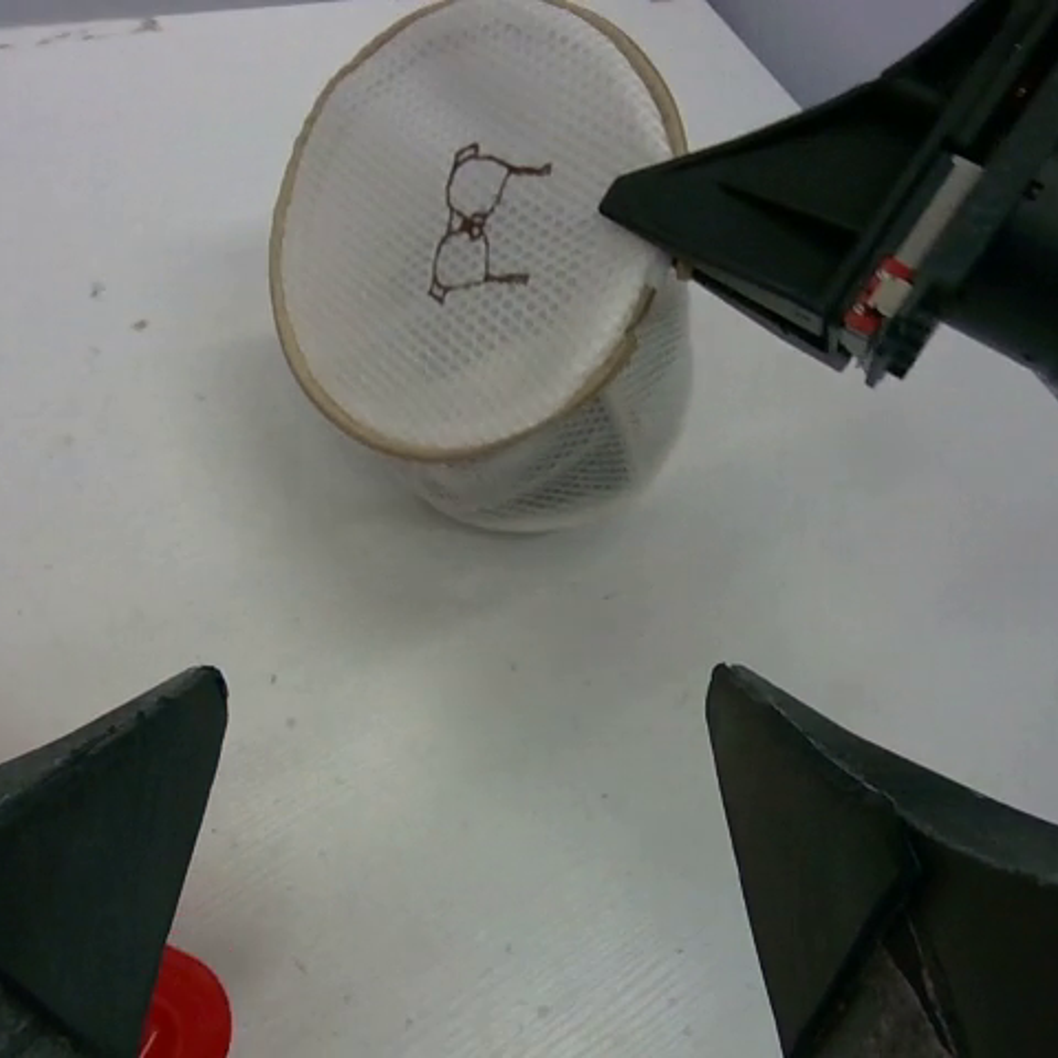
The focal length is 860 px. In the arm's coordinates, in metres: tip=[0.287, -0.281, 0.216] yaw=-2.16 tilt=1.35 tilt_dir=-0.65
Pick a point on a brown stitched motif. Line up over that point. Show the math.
Brown stitched motif: at (479, 177)
Where the gripper would land: (349, 855)
Offset right in the image ~ 0.008 m
Offset up in the image ~ 0.199 m
Image right, in the arm's axes = (cos(yaw), sin(yaw)) = (cos(-2.16), sin(-2.16)) = (-0.556, -0.831)
Image up, in the arm's axes = (-sin(yaw), cos(yaw)) = (0.831, -0.556)
Move = offset right * image right + offset up * image up = 0.008 * (-0.556, -0.831) + 0.199 * (0.831, -0.556) = (0.161, -0.117) m
New position = tip + move = (0.287, -0.281) + (0.161, -0.117) = (0.448, -0.398) m
Length of the move = sqrt(0.161**2 + (-0.117)**2) = 0.199 m
Lined up already (within 0.02 m)? 0.199 >= 0.02, so no
